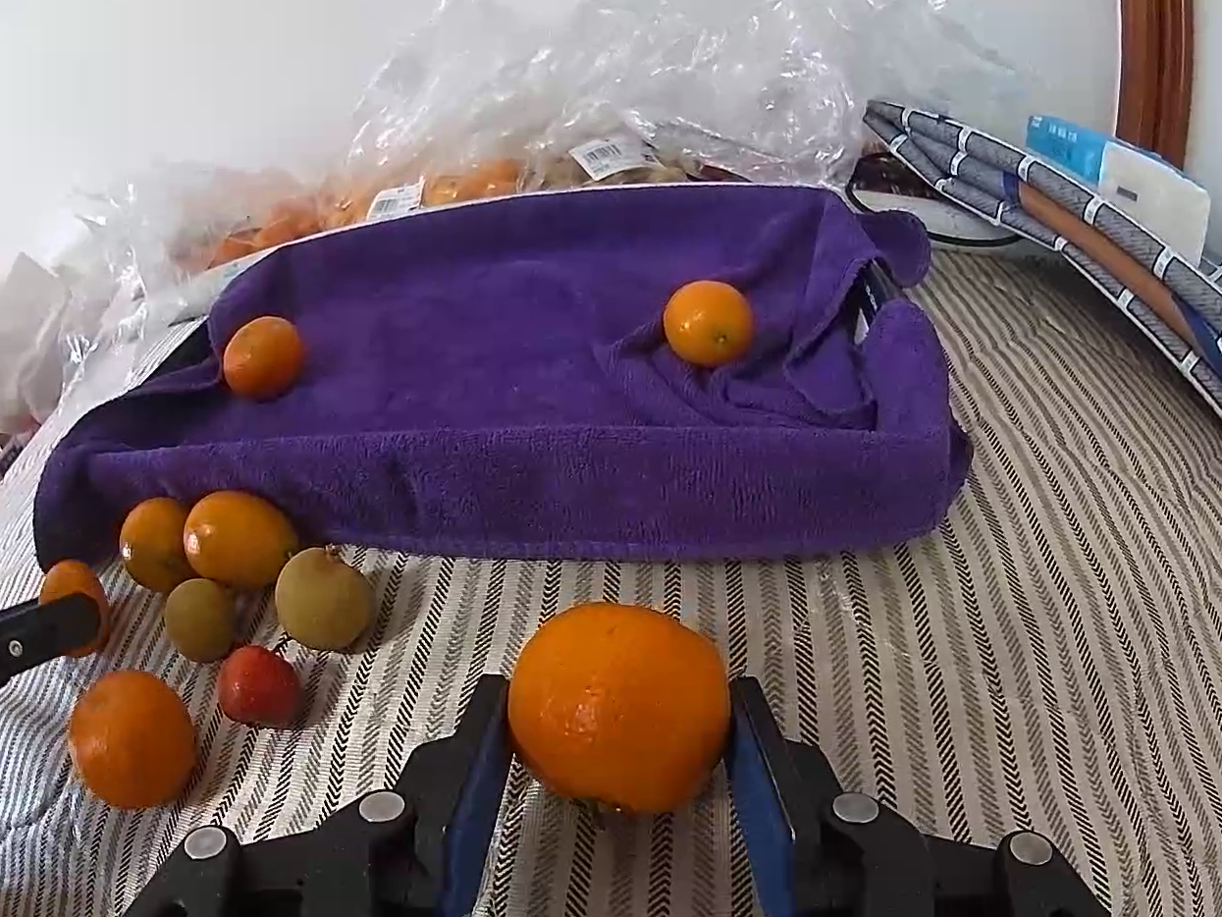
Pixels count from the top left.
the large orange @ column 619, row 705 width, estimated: 1.5in
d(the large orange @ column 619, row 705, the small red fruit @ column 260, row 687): 3.7in
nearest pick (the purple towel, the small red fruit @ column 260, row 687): The small red fruit
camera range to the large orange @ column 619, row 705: 3.7in
